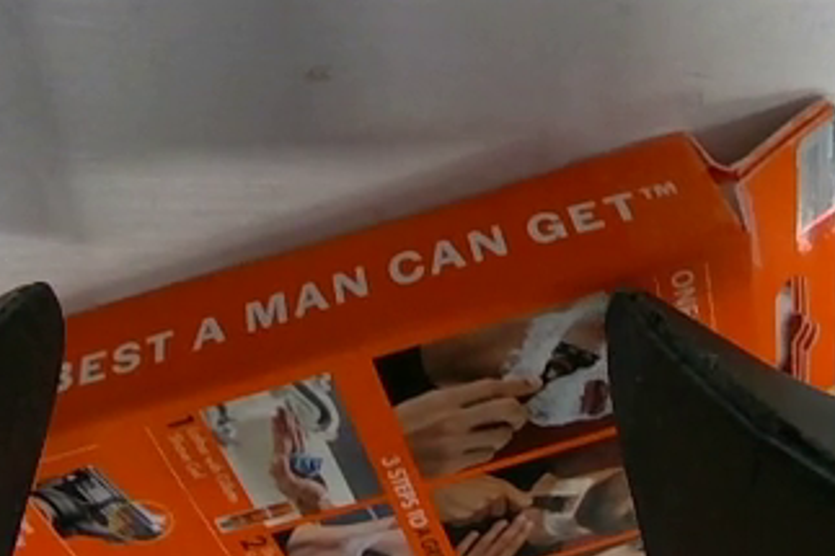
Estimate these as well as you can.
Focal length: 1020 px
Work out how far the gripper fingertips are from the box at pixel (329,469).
0.036 m
